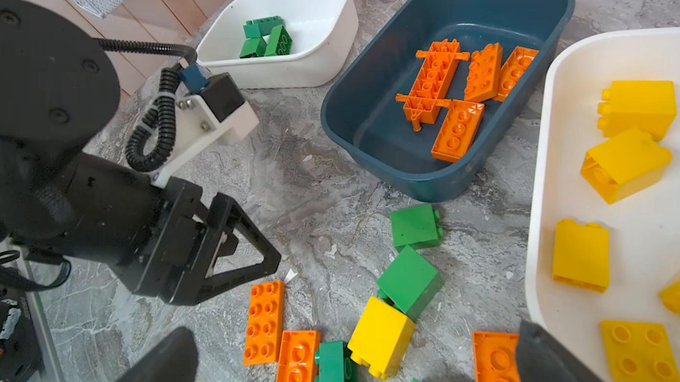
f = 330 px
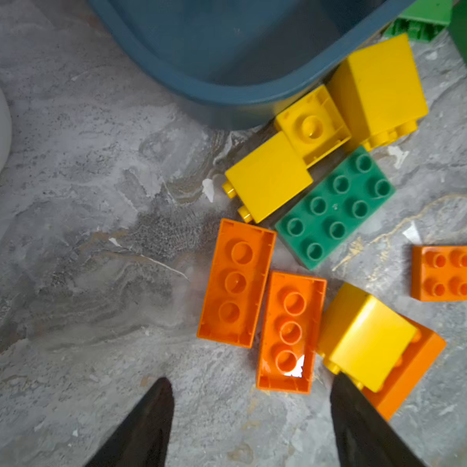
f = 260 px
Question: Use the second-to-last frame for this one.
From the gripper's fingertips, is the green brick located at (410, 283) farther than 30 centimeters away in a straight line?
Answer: No.

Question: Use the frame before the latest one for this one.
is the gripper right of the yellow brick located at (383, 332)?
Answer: No.

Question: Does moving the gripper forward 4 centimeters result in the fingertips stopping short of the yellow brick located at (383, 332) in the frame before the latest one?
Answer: Yes.

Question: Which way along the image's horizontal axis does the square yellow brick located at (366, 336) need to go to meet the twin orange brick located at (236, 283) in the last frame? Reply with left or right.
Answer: Left.

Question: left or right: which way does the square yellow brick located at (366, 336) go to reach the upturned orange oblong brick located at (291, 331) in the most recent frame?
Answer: Left.

